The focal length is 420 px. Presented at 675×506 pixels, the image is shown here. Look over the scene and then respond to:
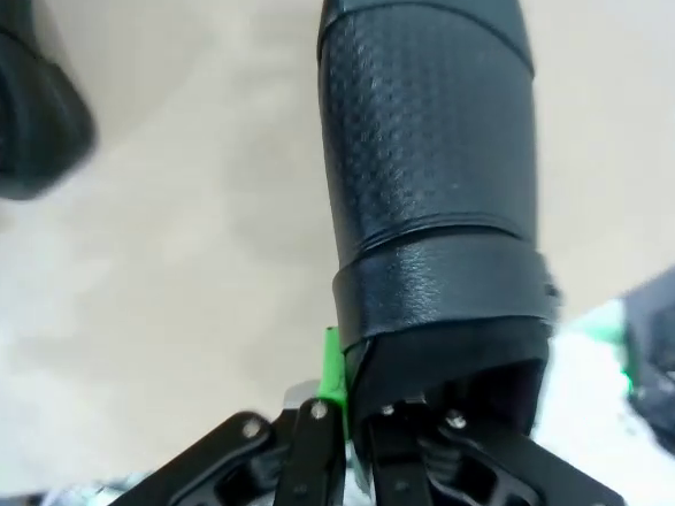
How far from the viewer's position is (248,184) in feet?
0.881

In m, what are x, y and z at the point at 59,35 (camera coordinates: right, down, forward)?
(-0.192, -0.151, 0.213)

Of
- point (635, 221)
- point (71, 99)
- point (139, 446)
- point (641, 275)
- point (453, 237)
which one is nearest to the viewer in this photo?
point (453, 237)

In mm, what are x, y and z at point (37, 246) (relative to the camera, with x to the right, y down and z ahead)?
(-244, -7, 278)

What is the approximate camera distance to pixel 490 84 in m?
0.108

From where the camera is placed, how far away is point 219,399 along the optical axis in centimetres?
34.7

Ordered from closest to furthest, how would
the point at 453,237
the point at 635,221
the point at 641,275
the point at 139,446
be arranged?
1. the point at 453,237
2. the point at 635,221
3. the point at 641,275
4. the point at 139,446

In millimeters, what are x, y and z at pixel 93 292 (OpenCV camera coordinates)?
(-198, 31, 297)

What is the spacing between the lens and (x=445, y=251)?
96 mm

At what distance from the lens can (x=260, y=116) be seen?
9.86 inches

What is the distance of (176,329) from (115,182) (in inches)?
4.93

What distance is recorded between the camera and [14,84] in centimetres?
16.3

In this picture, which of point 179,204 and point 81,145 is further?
point 179,204

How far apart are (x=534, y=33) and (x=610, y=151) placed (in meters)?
0.108

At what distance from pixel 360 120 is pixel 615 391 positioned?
0.504 m

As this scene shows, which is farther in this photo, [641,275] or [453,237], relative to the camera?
[641,275]

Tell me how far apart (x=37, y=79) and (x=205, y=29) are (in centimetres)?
10.8

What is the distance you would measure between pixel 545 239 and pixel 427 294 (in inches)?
9.63

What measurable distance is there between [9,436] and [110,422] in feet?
0.661

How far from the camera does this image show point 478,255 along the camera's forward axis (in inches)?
3.76

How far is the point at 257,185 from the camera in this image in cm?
26.9

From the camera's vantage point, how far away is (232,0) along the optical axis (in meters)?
0.217

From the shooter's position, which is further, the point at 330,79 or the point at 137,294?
the point at 137,294
